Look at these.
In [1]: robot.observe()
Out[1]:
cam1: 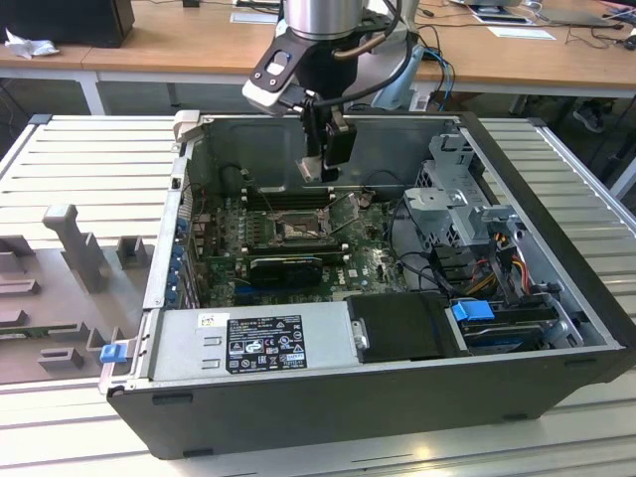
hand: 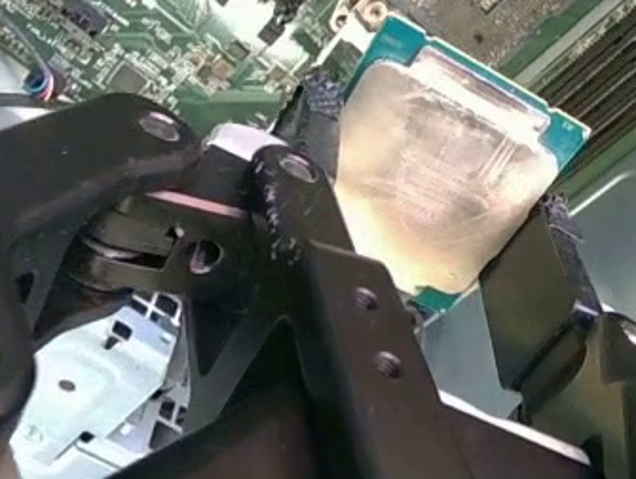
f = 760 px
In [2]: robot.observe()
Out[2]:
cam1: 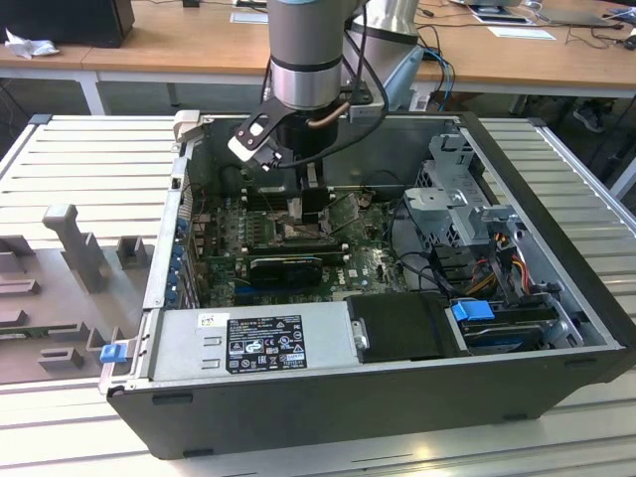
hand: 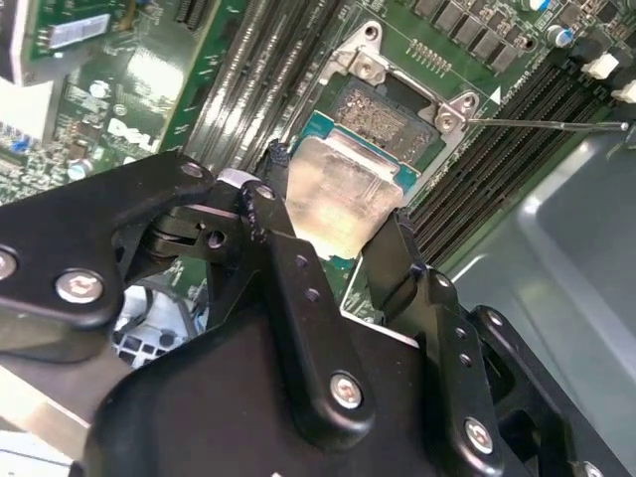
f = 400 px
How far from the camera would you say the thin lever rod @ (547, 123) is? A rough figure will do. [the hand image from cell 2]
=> Approximately 19 centimetres.
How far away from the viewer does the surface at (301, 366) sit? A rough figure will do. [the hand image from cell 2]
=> It's roughly 6 centimetres from the lens.
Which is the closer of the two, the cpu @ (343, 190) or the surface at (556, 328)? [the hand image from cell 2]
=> The cpu @ (343, 190) is closer to the camera.
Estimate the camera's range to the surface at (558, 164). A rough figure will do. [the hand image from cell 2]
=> Close to 20 centimetres.
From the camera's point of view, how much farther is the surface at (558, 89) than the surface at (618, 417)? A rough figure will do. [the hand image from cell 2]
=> 4 centimetres more distance.
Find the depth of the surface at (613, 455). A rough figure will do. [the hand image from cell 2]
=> Somewhere near 9 centimetres.
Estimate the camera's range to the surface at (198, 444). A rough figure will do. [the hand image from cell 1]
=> Close to 7 centimetres.
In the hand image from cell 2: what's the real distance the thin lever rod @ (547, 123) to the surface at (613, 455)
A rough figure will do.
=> I'd say 15 centimetres.
